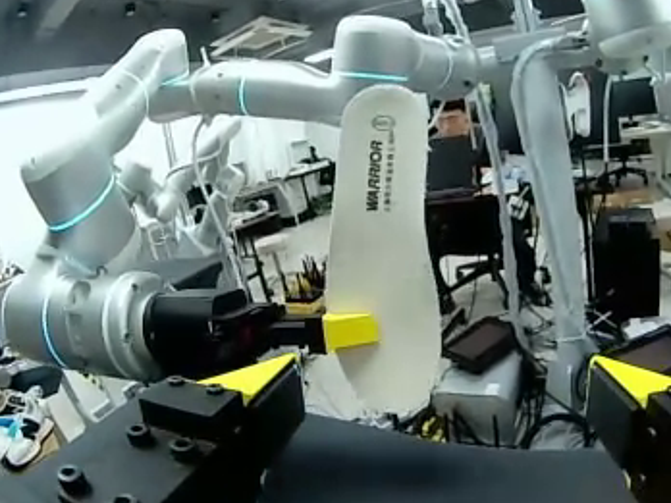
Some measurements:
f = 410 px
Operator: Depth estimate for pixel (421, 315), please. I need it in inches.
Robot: Roughly 11.3 inches.
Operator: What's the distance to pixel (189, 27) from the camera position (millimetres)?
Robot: That's 4743 millimetres.
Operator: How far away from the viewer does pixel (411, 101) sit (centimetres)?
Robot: I'd say 28.6 centimetres.
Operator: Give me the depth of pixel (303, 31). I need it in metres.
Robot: Somewhere near 4.876 metres.
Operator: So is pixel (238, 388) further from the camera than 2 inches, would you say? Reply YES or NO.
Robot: YES
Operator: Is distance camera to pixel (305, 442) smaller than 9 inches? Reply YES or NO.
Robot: NO
